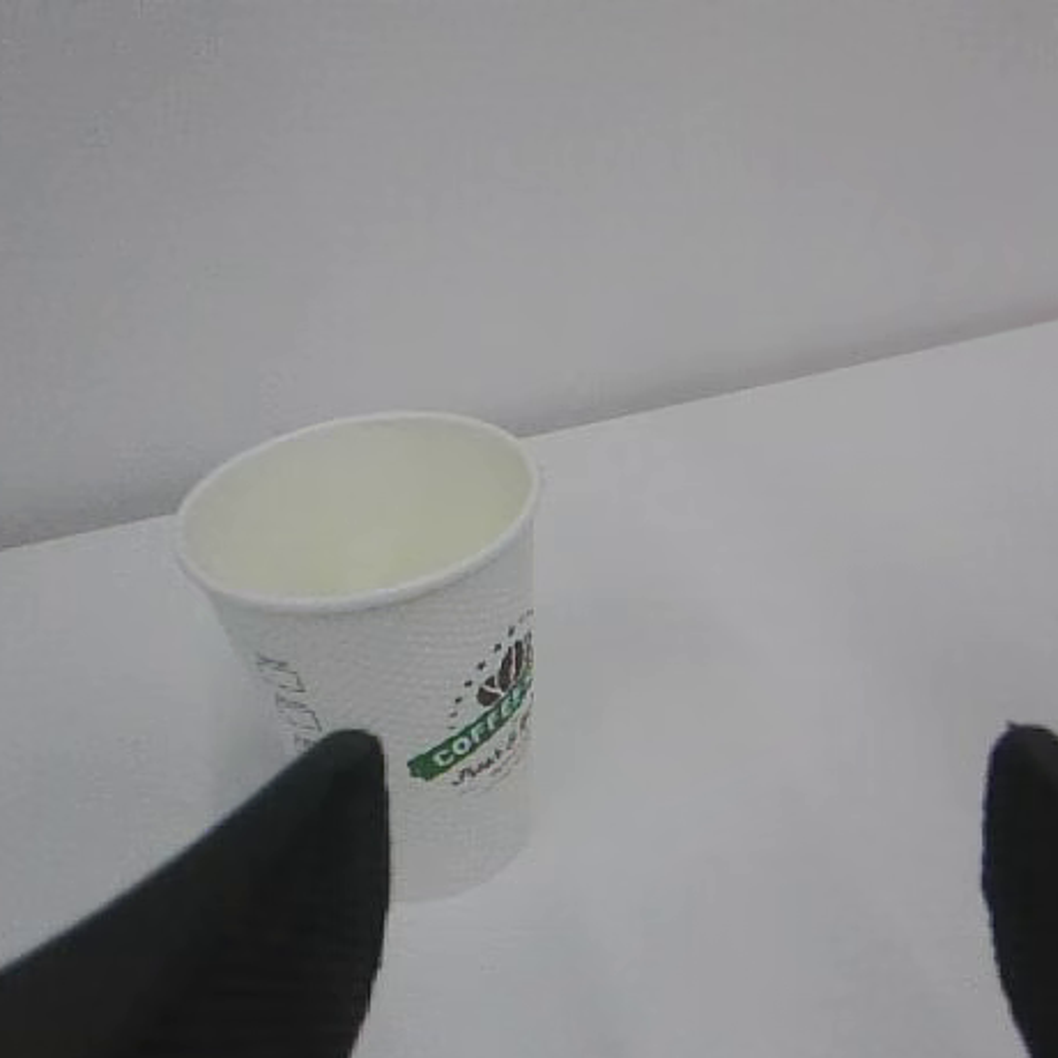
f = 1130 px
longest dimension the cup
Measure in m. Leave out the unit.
0.119

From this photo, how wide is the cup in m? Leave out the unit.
0.071

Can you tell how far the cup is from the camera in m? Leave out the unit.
0.254

